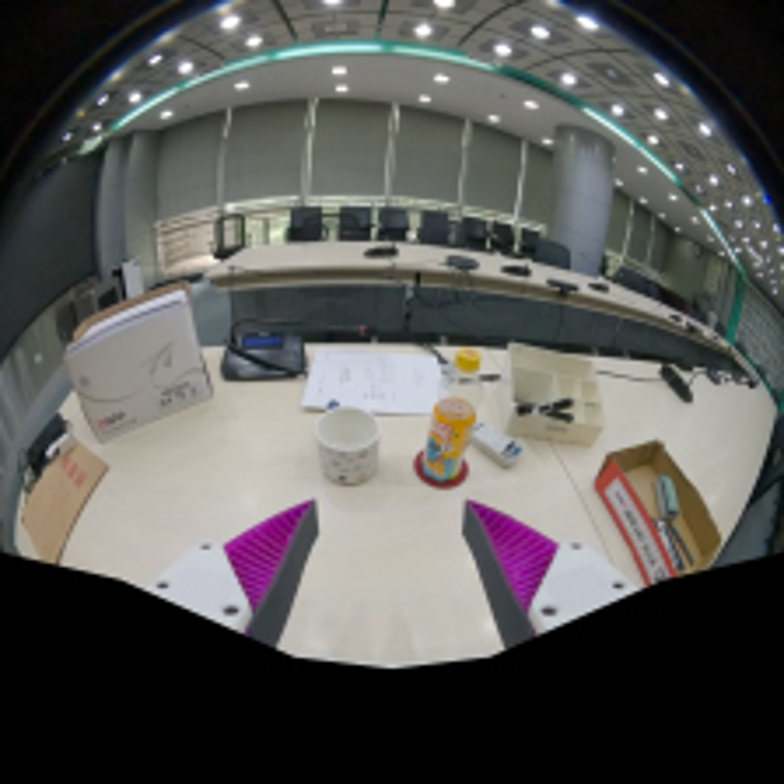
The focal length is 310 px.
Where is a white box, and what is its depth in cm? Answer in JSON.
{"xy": [134, 362], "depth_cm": 41.8}
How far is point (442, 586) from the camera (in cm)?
32.4
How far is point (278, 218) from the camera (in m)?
4.128
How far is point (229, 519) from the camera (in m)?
0.368
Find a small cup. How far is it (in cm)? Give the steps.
Pixel: (348, 435)
Edge pixels: (348, 407), (348, 484)
Apparent span = 484 - 407 = 77 px
Actual span: about 12.0 cm
Distance = focal length * actual span / apparent span = 310 * 12.0 / 77 = 48.3 cm
